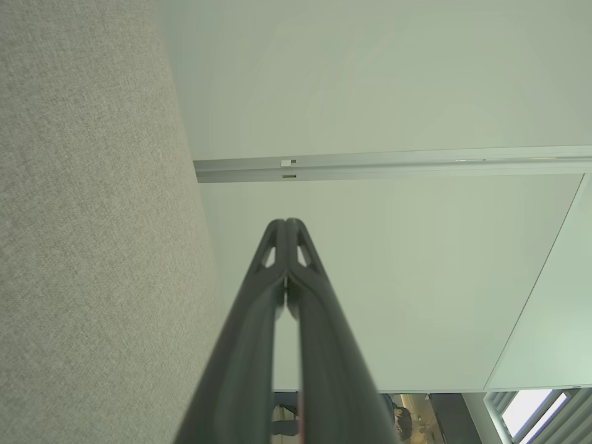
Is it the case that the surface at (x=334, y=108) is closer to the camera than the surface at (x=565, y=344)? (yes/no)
Yes.

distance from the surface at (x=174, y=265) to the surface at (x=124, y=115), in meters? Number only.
0.163

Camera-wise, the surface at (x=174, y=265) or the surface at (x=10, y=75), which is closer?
surface at (x=10, y=75)

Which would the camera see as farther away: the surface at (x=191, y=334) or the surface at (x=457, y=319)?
surface at (x=457, y=319)

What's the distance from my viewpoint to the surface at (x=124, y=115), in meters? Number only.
0.232

